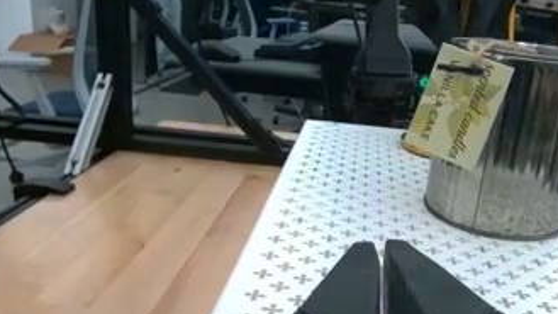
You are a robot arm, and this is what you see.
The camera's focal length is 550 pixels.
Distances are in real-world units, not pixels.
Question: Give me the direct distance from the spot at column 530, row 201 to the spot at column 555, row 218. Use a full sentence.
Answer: As the crow flies, the spot at column 530, row 201 to the spot at column 555, row 218 is 0.8 inches.

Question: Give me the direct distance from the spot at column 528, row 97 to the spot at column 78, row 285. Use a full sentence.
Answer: As the crow flies, the spot at column 528, row 97 to the spot at column 78, row 285 is 15.1 inches.

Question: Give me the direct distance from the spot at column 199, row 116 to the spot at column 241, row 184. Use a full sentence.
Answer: As the crow flies, the spot at column 199, row 116 to the spot at column 241, row 184 is 10.9 inches.

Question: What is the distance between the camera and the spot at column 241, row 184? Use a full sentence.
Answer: Relative to the camera, the spot at column 241, row 184 sits at a depth of 27.9 inches.

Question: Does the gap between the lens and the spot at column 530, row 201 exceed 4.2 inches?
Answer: yes

